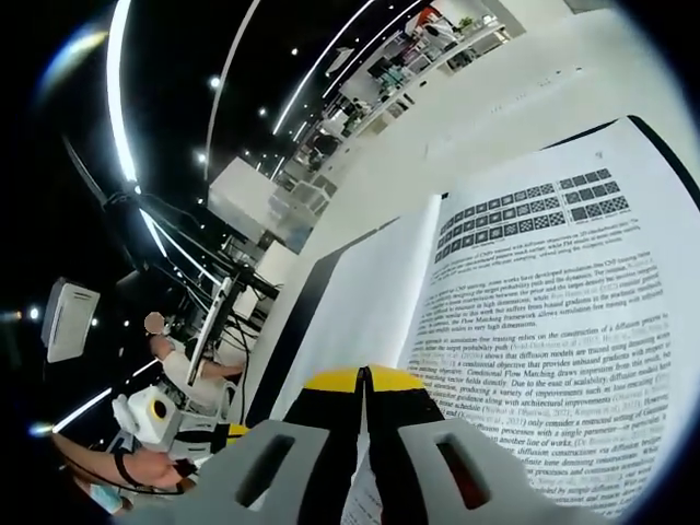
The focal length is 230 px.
The estimated depth of point (333, 248) from the camera is 414 millimetres.
The distance of the printed page at pixel (547, 284) from point (534, 331) is about 23 millimetres.
The distance from the camera to the printed page at pixel (547, 284) is 79 millimetres.
The depth of point (303, 312) is 343 millimetres.
